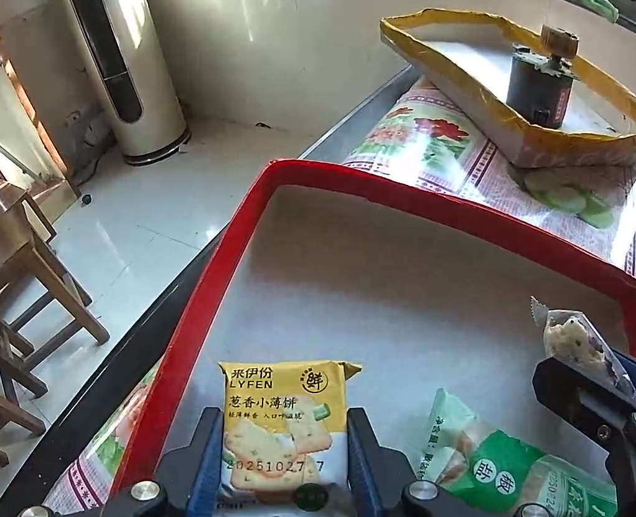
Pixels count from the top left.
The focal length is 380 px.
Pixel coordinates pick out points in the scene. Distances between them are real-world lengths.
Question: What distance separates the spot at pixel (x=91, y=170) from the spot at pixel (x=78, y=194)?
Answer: ~0.158 m

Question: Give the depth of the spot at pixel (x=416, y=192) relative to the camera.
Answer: ~0.149 m

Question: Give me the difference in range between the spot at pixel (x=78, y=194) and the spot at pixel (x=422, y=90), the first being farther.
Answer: ~1.180 m

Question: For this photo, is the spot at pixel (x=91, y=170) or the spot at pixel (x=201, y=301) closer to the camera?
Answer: The spot at pixel (x=201, y=301)

